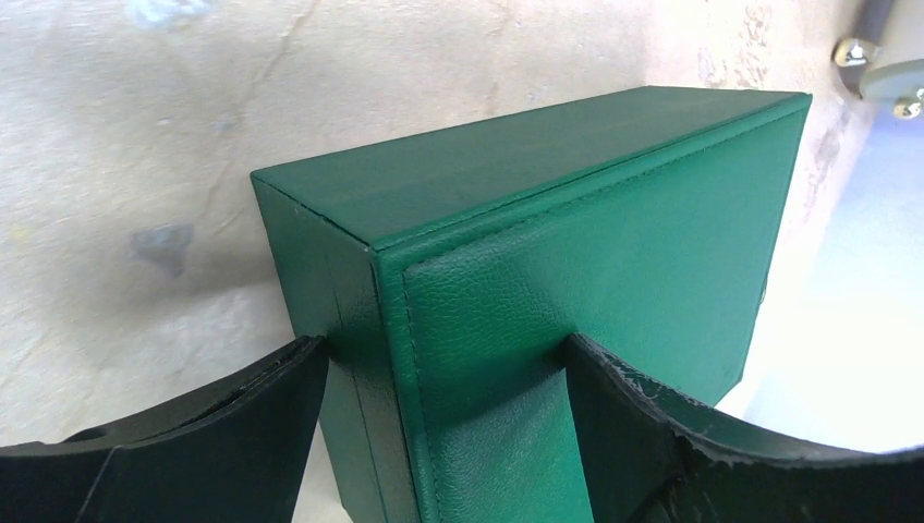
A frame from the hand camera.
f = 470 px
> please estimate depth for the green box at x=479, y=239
109mm
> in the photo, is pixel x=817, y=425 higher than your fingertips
no
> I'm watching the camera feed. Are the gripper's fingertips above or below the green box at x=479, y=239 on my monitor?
below
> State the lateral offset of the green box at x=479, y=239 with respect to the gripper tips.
right by 10mm
